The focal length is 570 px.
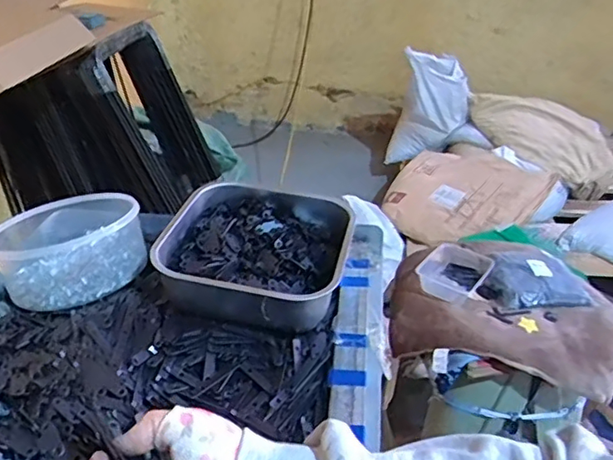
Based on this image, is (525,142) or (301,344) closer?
(301,344)

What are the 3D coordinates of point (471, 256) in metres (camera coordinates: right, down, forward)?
(0.328, 0.052, 1.128)

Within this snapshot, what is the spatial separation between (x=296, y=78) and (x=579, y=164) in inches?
56.84

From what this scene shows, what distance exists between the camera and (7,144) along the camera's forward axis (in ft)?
5.253

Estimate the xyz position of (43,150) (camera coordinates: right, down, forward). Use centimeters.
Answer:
(-73.6, -22.2, 158.6)

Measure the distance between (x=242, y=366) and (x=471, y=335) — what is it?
0.538 meters

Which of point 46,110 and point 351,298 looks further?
point 46,110

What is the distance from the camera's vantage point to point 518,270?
1073 mm

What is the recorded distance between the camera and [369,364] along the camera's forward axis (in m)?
0.495

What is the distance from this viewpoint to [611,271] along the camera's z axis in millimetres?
1746

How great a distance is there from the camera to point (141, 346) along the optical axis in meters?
0.498

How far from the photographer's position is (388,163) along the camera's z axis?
2.452 m

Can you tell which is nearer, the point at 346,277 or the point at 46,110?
the point at 346,277

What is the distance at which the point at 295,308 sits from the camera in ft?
1.634

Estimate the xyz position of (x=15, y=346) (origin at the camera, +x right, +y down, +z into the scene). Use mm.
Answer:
(-257, 103, 501)

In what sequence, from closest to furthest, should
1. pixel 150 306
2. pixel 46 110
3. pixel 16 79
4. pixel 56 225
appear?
pixel 150 306 < pixel 56 225 < pixel 16 79 < pixel 46 110

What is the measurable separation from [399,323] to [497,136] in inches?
58.45

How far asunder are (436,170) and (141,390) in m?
1.793

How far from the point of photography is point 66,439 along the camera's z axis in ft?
1.375

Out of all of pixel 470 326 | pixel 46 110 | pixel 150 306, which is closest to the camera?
pixel 150 306

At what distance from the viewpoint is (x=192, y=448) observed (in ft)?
1.078

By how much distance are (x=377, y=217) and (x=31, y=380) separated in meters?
1.569

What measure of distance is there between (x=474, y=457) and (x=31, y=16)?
1.749m
